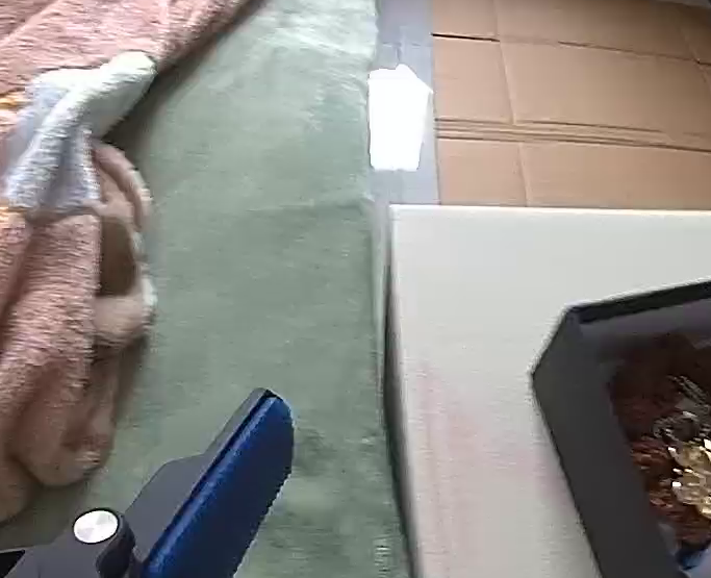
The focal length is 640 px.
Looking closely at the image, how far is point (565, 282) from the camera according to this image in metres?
0.297

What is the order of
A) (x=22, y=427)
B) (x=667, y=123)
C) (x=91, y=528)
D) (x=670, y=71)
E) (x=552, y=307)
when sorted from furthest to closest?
(x=670, y=71), (x=667, y=123), (x=552, y=307), (x=22, y=427), (x=91, y=528)

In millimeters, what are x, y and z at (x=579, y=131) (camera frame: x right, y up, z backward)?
(366, 261, -990)

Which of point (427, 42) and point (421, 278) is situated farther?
point (427, 42)

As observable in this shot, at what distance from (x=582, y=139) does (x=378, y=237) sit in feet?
2.548

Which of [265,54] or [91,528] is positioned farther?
[265,54]

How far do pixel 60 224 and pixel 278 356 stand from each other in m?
0.111

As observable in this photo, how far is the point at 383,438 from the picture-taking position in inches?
10.53

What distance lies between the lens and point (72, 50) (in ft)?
0.977

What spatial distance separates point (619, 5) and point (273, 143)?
46.70 inches

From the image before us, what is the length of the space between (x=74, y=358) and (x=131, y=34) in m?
0.193

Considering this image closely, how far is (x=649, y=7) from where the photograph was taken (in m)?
1.220

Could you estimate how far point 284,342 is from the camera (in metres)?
0.284

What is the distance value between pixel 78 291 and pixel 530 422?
195 mm

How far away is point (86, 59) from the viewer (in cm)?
30.3

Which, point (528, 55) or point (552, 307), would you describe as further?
point (528, 55)

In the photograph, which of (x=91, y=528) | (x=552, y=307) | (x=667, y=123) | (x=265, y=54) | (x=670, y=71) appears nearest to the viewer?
(x=91, y=528)

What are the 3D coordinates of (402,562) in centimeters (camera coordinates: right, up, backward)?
(1.3, -10.8, -23.7)

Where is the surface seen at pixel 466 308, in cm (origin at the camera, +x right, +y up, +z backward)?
(5.0, -0.9, -28.9)

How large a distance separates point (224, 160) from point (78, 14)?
0.401ft

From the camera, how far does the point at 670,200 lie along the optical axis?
0.913m

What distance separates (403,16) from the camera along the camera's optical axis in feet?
3.791

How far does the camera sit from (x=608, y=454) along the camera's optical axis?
0.671 feet
